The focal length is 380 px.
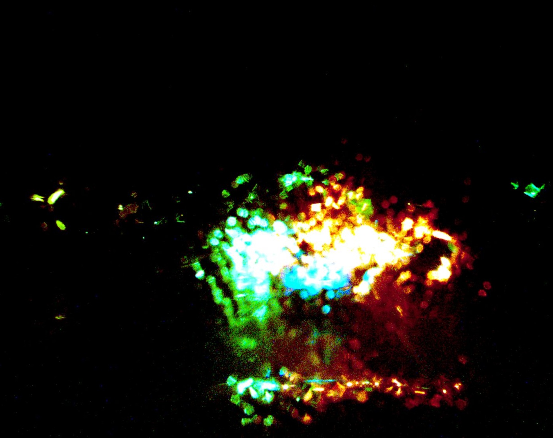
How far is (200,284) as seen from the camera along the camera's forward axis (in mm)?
12341

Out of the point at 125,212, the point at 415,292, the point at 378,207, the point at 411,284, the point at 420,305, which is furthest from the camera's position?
the point at 378,207

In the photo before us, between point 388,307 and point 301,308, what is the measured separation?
178 cm

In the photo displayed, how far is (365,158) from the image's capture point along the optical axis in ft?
166

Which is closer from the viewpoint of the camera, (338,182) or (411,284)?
(411,284)

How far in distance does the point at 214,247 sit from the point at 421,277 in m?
23.9

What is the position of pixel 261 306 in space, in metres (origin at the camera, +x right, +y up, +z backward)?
(-0.29, -1.81, -7.98)

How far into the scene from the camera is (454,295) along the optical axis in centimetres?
849

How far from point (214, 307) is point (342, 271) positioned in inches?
111

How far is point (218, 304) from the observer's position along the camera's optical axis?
28.4ft

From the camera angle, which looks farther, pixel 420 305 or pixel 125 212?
pixel 125 212

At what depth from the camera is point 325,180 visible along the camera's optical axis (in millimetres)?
51901

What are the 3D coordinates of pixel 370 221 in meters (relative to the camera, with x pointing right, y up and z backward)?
(13.16, -0.25, -51.09)

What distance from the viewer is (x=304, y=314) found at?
7.66 m

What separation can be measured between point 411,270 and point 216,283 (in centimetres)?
618

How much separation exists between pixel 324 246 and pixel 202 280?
698 cm

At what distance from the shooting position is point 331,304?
7671mm

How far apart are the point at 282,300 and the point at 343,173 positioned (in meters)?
45.4

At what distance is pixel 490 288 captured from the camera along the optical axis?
9.30 meters

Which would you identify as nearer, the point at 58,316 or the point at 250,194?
the point at 58,316

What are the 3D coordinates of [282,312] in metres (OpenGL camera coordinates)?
(0.16, -1.88, -7.71)

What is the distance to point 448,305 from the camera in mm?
7455

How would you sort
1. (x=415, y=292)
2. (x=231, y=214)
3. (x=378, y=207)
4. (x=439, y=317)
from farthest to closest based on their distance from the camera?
(x=231, y=214) > (x=378, y=207) > (x=415, y=292) > (x=439, y=317)
